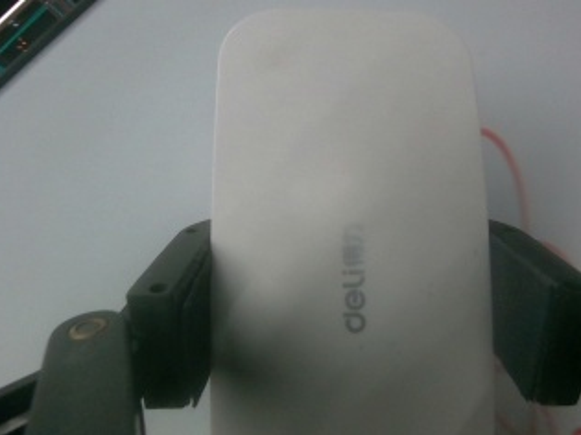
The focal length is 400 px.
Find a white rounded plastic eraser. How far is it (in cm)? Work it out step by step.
Location: (353, 349)
Opposite edges: (213, 226), (486, 226)
Apparent span = 486 - 213 = 273 px
Actual span ≈ 6.0 cm
Distance = focal length · actual span / apparent span = 400 · 6.0 / 273 = 8.8 cm
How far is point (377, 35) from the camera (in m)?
0.094
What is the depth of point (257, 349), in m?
0.084
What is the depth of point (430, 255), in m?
0.086
